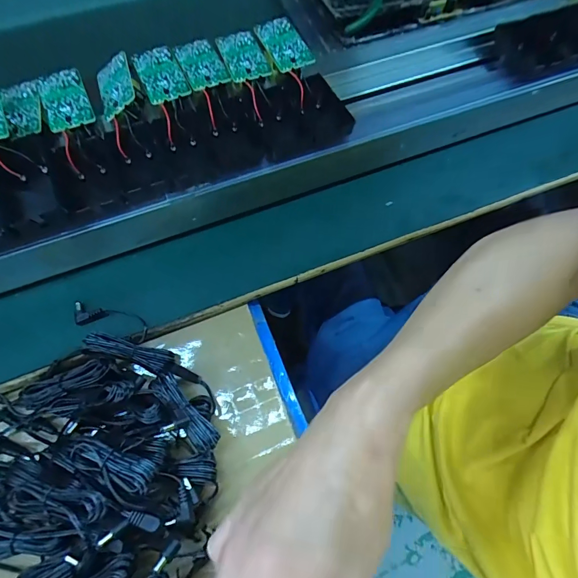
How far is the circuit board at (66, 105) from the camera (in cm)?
32.9
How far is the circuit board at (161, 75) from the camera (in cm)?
34.3
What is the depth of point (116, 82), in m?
0.34
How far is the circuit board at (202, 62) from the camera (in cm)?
35.1
